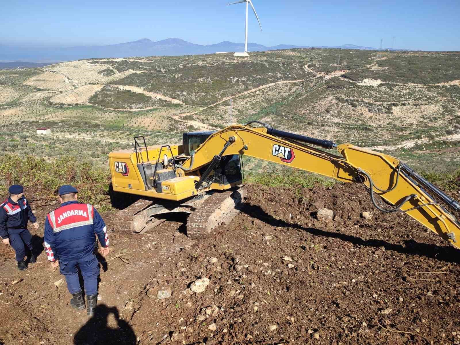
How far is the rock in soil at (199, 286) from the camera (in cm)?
576.2
